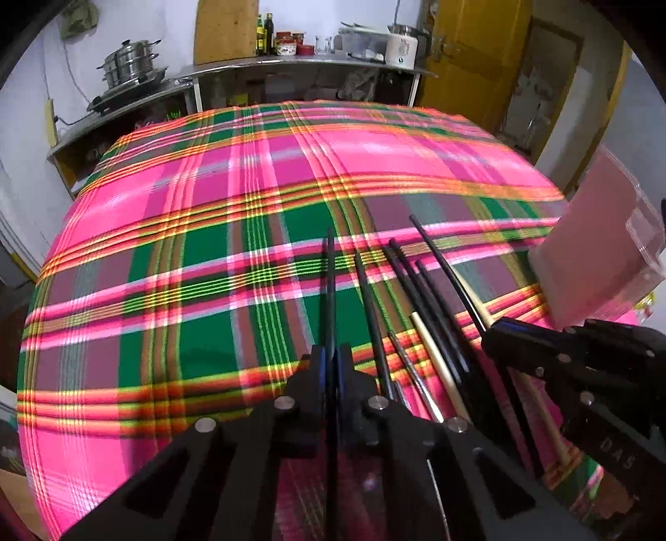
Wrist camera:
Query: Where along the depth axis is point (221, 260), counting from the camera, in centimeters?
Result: 16 centimeters
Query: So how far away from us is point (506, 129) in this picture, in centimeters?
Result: 228 centimeters
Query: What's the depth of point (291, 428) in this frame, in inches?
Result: 3 inches
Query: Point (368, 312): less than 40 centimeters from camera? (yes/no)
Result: Yes
